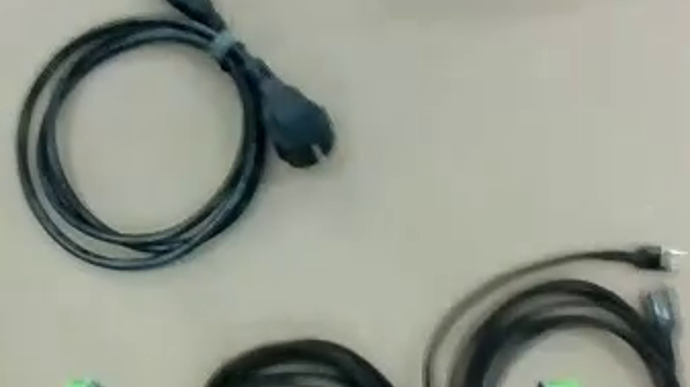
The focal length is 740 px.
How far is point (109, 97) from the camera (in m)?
0.45
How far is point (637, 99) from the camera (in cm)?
44.0
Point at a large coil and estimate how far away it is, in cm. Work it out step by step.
Location: (146, 136)
Edge pixels: (47, 232), (249, 52)
Size in pixels = sqrt((249 - 47)**2 + (232 - 52)**2) = 271 px
True size ~ 16.3 cm
Distance = focal length * true size / size in pixels = 740 * 16.3 / 271 = 44.5 cm
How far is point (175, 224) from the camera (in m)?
0.44
